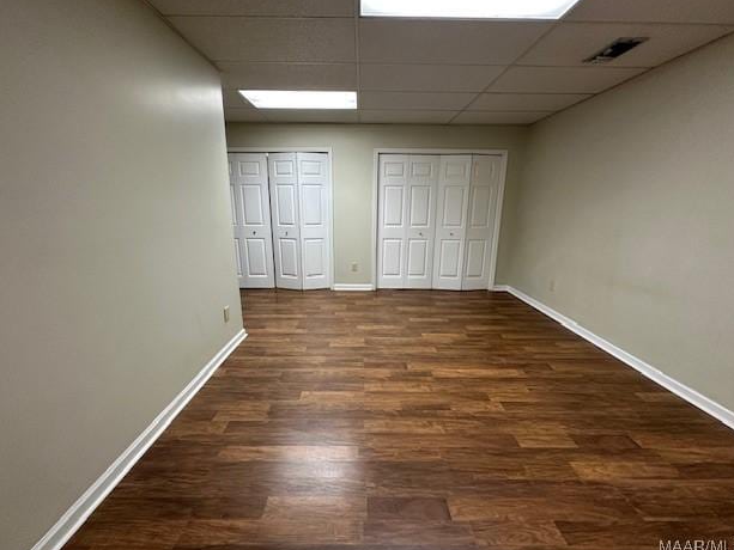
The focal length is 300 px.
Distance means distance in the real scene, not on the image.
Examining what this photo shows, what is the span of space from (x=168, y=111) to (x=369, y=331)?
2.43m

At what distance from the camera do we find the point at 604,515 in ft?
4.28

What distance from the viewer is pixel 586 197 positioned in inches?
121

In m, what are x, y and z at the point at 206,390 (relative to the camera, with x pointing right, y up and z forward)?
(-1.16, -0.84, 2.15)

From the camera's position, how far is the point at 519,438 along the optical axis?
5.71ft

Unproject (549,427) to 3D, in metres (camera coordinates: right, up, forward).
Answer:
(1.10, -0.93, 1.83)

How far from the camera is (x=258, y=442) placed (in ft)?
5.52

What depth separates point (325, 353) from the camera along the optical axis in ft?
8.84

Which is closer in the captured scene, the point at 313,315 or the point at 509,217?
the point at 313,315

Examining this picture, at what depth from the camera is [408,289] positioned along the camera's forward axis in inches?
186

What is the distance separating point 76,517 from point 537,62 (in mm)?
3691

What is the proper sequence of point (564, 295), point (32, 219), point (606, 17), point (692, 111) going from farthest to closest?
point (564, 295) → point (692, 111) → point (606, 17) → point (32, 219)

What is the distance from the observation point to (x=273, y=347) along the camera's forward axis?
2808mm

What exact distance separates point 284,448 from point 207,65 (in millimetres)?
2706

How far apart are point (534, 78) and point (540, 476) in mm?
2899

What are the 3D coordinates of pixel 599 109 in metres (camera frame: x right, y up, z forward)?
(2.23, 1.59, 2.91)

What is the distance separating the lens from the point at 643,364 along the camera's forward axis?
2.42m

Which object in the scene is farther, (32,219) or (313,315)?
(313,315)

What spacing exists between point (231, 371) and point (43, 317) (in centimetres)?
146

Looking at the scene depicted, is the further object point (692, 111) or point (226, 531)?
point (692, 111)

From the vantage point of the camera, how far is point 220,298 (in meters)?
2.50

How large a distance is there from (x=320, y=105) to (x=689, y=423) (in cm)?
410

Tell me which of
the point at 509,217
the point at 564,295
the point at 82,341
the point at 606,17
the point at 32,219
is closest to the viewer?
the point at 32,219
